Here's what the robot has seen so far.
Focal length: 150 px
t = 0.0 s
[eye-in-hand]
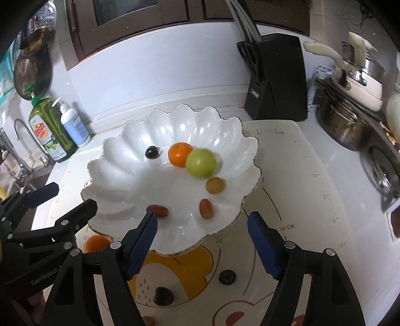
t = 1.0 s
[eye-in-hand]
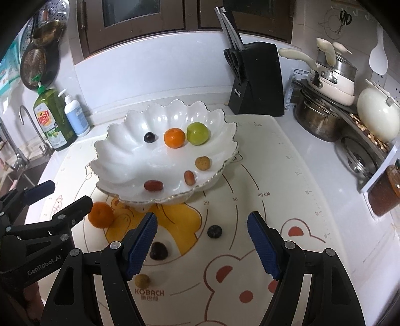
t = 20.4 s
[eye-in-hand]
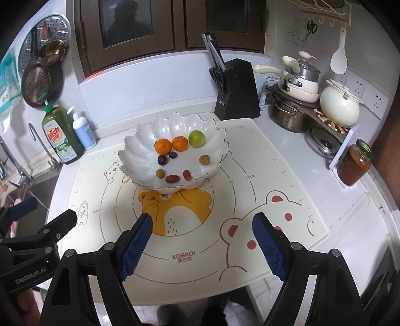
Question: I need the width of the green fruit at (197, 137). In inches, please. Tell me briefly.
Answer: 1.9 inches, roughly.

